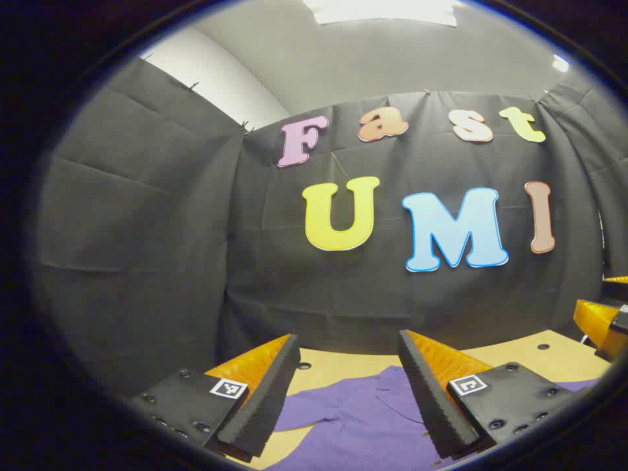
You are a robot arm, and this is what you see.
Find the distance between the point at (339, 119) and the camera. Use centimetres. 108.6 centimeters
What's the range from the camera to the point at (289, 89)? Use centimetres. 255.3 centimeters
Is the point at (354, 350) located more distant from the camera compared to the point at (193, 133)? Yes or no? no
